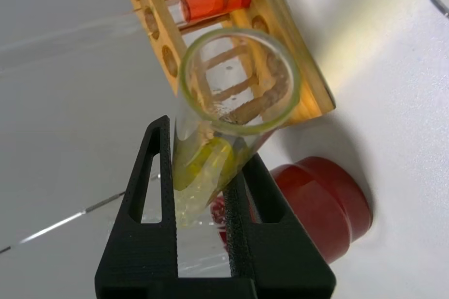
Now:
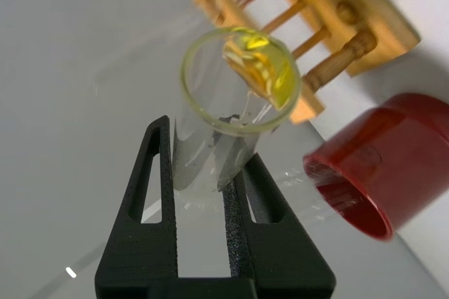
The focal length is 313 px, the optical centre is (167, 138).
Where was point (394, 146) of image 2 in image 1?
[296, 204]
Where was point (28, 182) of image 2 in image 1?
out of view
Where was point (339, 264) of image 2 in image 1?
out of view
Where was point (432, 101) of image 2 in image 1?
[337, 168]
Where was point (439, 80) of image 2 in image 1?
[345, 150]
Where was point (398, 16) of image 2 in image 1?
[320, 79]
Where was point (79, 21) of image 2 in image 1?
[23, 8]
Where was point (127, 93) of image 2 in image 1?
[57, 96]
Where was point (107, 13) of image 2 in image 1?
[56, 9]
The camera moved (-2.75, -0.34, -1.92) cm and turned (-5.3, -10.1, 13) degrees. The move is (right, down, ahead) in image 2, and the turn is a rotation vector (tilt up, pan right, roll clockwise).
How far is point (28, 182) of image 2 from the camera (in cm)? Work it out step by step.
Match in image 1: out of view, so can't triangulate
Estimated depth: about 42.8 cm
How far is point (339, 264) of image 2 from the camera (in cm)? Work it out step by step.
Match in image 1: out of view, so can't triangulate
Estimated depth: about 41.5 cm
